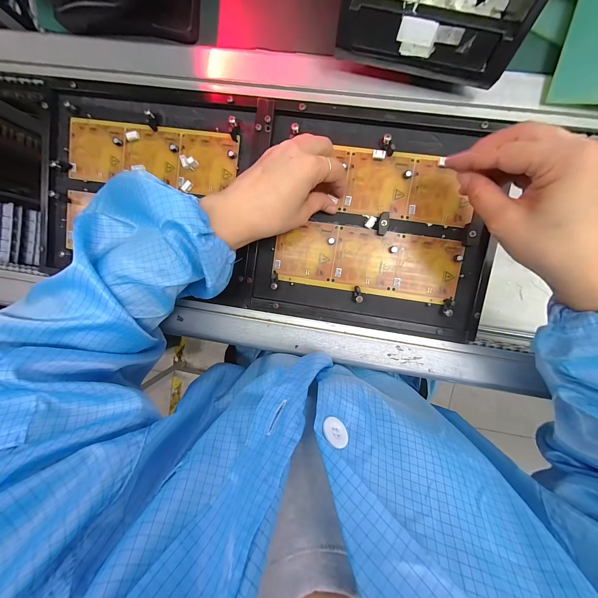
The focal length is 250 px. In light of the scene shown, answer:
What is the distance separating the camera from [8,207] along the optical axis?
0.454 meters

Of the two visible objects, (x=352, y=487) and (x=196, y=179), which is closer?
(x=352, y=487)

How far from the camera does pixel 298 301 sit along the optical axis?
1.013 ft

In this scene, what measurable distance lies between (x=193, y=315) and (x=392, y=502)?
0.271 meters

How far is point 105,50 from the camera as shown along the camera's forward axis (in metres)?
0.385

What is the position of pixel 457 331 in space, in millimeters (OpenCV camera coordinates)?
(180, 37, 286)

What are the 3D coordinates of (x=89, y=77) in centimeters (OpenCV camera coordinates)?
(-24.2, -25.7, 29.1)

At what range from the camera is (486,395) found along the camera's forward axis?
0.946m

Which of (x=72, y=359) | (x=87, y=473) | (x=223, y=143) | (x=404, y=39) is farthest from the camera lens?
(x=223, y=143)

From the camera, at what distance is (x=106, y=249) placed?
0.212 meters

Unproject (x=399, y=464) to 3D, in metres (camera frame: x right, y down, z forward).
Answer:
(0.068, 0.112, 0.171)

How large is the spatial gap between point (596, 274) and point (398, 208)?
0.557 feet

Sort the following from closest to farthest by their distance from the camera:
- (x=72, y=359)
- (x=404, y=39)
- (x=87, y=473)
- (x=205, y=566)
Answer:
(x=205, y=566), (x=87, y=473), (x=72, y=359), (x=404, y=39)

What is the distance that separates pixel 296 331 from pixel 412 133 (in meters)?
0.261

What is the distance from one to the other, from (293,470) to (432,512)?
3.45 inches

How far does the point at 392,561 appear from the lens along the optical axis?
0.117 meters

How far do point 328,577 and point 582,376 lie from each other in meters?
0.211

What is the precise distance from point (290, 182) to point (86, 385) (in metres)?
0.213

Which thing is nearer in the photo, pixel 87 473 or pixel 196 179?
pixel 87 473

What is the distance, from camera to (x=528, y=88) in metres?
0.255

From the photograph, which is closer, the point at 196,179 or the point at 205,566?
the point at 205,566

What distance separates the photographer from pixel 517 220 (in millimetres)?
180

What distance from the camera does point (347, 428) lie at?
0.180 m
